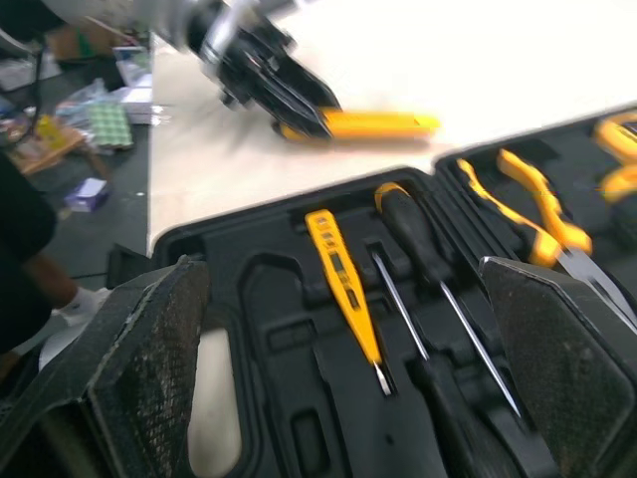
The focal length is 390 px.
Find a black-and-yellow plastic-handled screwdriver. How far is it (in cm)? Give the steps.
Pixel: (343, 281)
Endpoints: (340, 307), (364, 298)
Size in pixels = sqrt((364 - 340)**2 + (307 - 298)**2) = 26 px
Real size ~ 1.5 cm
Distance from the camera = focal length * real size / size in pixels = 390 * 1.5 / 26 = 22.5 cm
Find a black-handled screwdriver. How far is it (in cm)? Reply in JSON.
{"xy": [474, 453], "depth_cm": 15.6}
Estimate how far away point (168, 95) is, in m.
0.422
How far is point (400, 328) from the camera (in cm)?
20.3
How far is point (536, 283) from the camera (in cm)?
7.6
